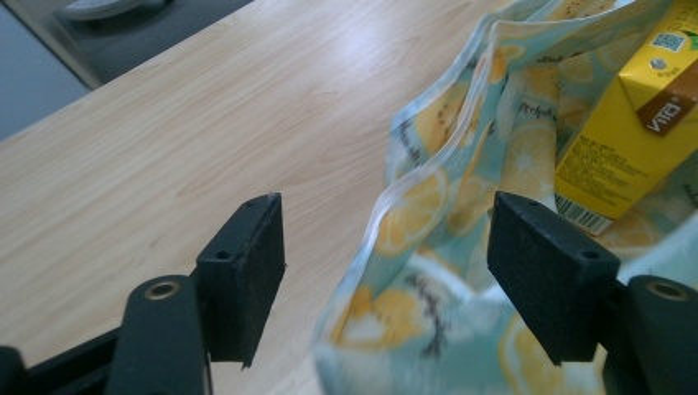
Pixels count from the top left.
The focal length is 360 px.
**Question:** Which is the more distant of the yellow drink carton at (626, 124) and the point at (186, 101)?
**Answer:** The point at (186, 101).

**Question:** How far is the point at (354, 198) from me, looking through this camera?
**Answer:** 10.0 inches.

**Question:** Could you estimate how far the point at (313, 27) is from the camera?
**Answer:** 14.3 inches.

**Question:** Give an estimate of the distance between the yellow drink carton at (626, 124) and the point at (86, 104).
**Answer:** 16.8 inches.

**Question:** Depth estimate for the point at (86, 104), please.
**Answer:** 13.6 inches.

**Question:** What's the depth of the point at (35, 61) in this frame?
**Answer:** 39.2 inches.

